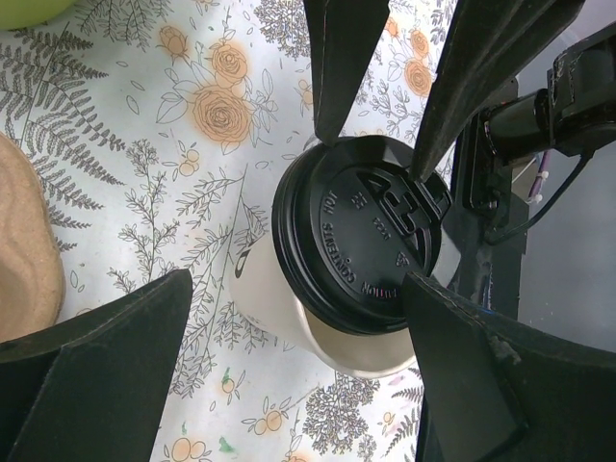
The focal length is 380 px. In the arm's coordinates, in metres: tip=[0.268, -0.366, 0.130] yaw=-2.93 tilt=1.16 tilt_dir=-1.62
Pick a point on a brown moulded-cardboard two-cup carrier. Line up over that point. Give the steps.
Brown moulded-cardboard two-cup carrier: at (31, 264)
Going straight down, the gripper lands at: (297, 280)
Error right in the image ≈ -0.091 m
Error up in the image ≈ 0.004 m
Image right, in the arm's axes = (cos(yaw), sin(yaw)) = (cos(-2.93), sin(-2.93)) = (-0.978, -0.210)
Image up, in the arm's axes = (-sin(yaw), cos(yaw)) = (0.210, -0.978)
Move = error right · image right + error up · image up = -0.091 · (-0.978, -0.210) + 0.004 · (0.210, -0.978) = (0.090, 0.015) m
Goal = tip + move = (0.268, -0.366) + (0.090, 0.015) = (0.358, -0.351) m
Distance to move = √(0.090² + 0.015²) = 0.091 m
Lined up to begin with (within 0.02 m)? 0.091 ≥ 0.02, so no
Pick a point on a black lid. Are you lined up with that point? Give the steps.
Black lid: at (356, 225)
Going straight down, the gripper lands at: (297, 280)
Error right in the image ≈ 0.018 m
Error up in the image ≈ 0.022 m
Image right, in the arm's axes = (cos(yaw), sin(yaw)) = (cos(-2.93), sin(-2.93)) = (-0.978, -0.210)
Image up, in the arm's axes = (-sin(yaw), cos(yaw)) = (0.210, -0.978)
Move = error right · image right + error up · image up = 0.018 · (-0.978, -0.210) + 0.022 · (0.210, -0.978) = (-0.013, -0.025) m
Goal = tip + move = (0.268, -0.366) + (-0.013, -0.025) = (0.255, -0.391) m
Distance to move = √((-0.013)² + (-0.025)²) = 0.028 m
Lined up (within 0.02 m)? 0.028 ≥ 0.02, so no
